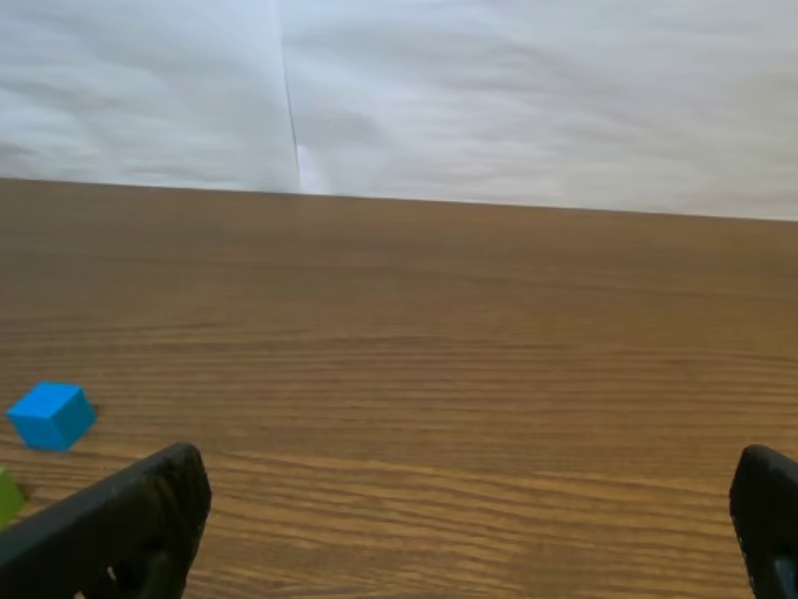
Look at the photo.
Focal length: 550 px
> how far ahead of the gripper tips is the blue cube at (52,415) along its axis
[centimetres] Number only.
16.0
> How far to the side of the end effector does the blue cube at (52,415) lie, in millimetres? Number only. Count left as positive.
237
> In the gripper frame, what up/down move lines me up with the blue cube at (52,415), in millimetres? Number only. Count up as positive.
-124
